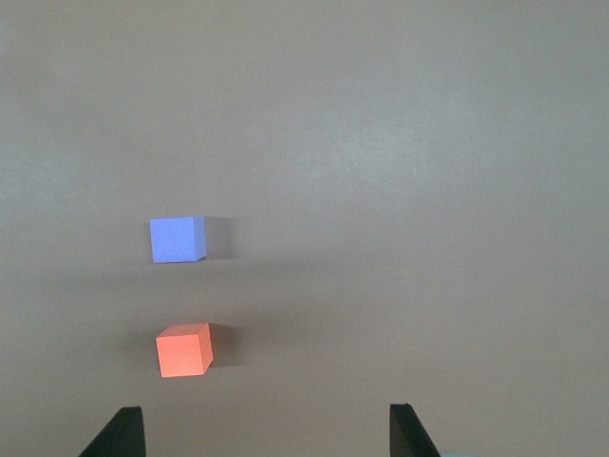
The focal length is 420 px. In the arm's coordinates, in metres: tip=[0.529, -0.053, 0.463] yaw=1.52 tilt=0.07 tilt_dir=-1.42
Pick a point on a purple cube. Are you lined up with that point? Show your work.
Purple cube: pixel (176, 238)
Where the gripper would land: (304, 260)
Offset right in the picture: about -0.171 m
Offset up in the picture: about 0.038 m
Picture right, in the arm's axes = (cos(yaw), sin(yaw)) = (cos(1.52), sin(1.52)) = (0.051, 0.999)
Picture up, in the arm's axes = (-sin(yaw), cos(yaw)) = (-0.999, 0.051)
Move = offset right * picture right + offset up * picture up = -0.171 * (0.051, 0.999) + 0.038 * (-0.999, 0.051) = (-0.047, -0.169) m
Target = tip + move = (0.529, -0.053) + (-0.047, -0.169) = (0.482, -0.222) m
Length of the move = sqrt((-0.047)^2 + (-0.169)^2) = 0.175 m
Lined up (within 0.02 m)? 0.175 >= 0.02, so no
